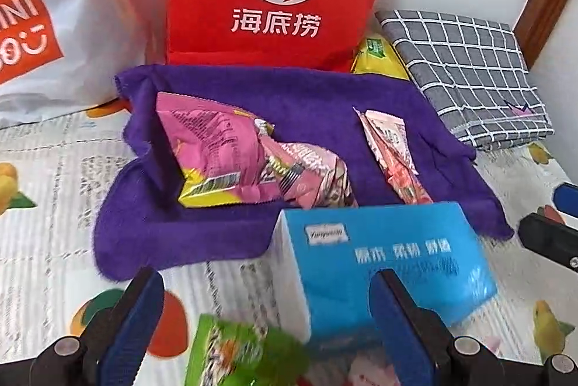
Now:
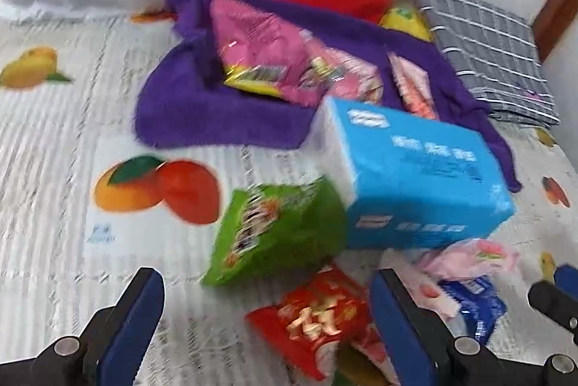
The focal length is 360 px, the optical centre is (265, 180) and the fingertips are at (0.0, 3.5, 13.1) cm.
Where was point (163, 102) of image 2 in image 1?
[117, 239]
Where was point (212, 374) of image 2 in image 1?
out of view
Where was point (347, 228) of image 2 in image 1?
[309, 354]
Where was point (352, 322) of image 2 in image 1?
out of view
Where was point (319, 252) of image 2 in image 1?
out of view
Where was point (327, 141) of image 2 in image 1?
[285, 264]
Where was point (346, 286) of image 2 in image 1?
out of view
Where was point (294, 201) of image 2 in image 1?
[247, 351]
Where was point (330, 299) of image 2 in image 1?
out of view
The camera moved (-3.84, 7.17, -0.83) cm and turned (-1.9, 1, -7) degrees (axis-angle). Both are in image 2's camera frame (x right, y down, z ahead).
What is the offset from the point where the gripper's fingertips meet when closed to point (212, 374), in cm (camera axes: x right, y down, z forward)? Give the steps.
Same point in image 1: out of view, so can't triangulate
Depth ≈ 16.3 cm
Right of the camera ≈ -2.7 cm
Down from the camera ≈ 9.8 cm
Offset = (right, down, depth) − fingertips = (-2.7, 9.8, 16.3) − (0.0, 3.5, 13.1) = (-2.7, 6.3, 3.2) cm
Would the fingertips close on that exact spot? no
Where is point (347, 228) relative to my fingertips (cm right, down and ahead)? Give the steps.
Same point in image 1: (309, 354)
Lens distortion: too large to triangulate
Depth ≈ 20.8 cm
Right of the camera ≈ 4.9 cm
Down from the camera ≈ 2.8 cm
Offset = (right, down, depth) − fingertips = (4.9, 2.8, 20.8) − (0.0, 3.5, 13.1) = (4.9, -0.7, 7.7) cm
Would the fingertips close on that exact spot? no
